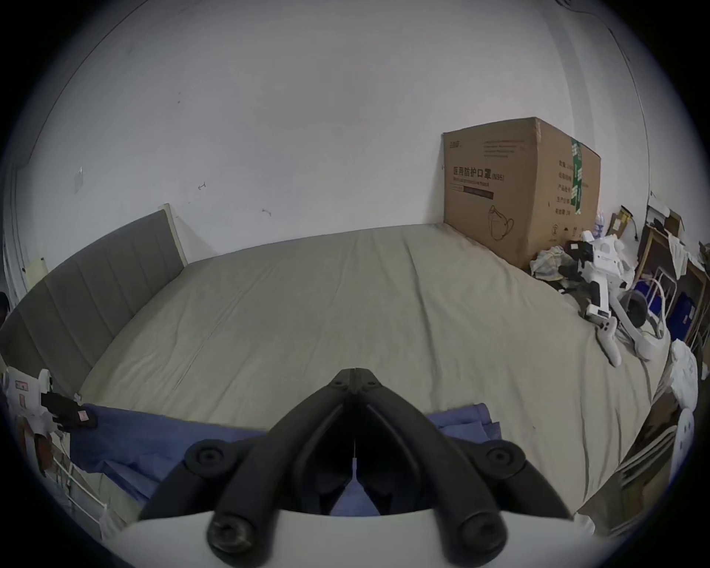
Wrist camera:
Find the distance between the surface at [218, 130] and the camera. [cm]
Its depth is about 69.2 cm.
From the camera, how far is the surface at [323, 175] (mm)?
I'd say 893 mm.
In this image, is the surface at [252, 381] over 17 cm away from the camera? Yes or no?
Yes
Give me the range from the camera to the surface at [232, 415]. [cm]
The surface at [232, 415] sits about 24.8 cm away.
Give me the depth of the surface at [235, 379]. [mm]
I'd estimate 311 mm.
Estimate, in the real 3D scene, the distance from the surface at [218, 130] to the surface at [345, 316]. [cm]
Somewhere around 106.6 cm.
